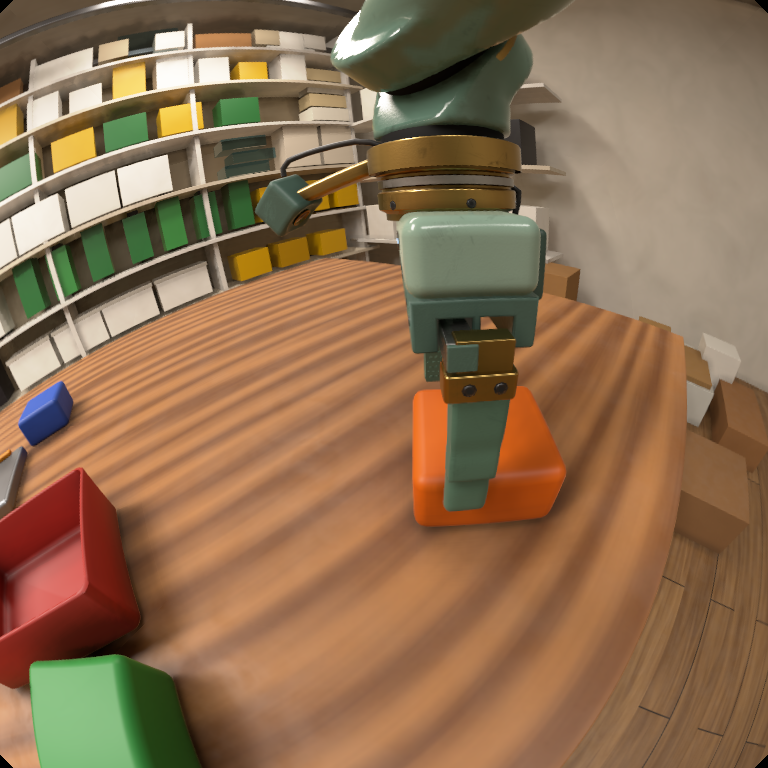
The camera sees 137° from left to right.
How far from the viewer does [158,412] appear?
32.6 centimetres

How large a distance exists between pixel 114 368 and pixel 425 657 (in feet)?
2.173

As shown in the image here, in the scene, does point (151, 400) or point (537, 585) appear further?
point (151, 400)

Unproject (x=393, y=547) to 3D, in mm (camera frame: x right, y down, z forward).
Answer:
(6, 100, 179)

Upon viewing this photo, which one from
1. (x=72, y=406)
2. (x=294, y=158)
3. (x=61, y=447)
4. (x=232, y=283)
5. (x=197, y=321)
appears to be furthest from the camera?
(x=232, y=283)

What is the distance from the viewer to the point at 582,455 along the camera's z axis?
21.9 cm

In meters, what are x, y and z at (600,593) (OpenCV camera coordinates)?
(0.125, 0.121, 0.128)

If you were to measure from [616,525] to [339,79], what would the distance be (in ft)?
12.414

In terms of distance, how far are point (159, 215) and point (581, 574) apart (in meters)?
2.763

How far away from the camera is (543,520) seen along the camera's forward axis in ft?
0.588

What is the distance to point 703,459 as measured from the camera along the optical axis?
0.775 metres

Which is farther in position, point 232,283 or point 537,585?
point 232,283

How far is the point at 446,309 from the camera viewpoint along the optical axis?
0.104 meters

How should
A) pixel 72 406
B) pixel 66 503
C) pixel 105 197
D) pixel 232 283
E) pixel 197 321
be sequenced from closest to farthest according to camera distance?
1. pixel 66 503
2. pixel 72 406
3. pixel 197 321
4. pixel 105 197
5. pixel 232 283

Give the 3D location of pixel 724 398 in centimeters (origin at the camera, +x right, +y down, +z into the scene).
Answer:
(183.7, 7.8, 103.1)

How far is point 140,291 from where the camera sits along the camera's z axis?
1862 millimetres

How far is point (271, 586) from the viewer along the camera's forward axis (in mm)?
159

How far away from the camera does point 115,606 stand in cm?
10.9

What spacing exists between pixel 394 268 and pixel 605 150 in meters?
2.275

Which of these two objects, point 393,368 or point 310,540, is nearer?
point 310,540

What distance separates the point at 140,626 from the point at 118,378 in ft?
1.512

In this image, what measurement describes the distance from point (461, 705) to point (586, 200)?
2802mm

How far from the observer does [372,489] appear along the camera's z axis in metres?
0.220
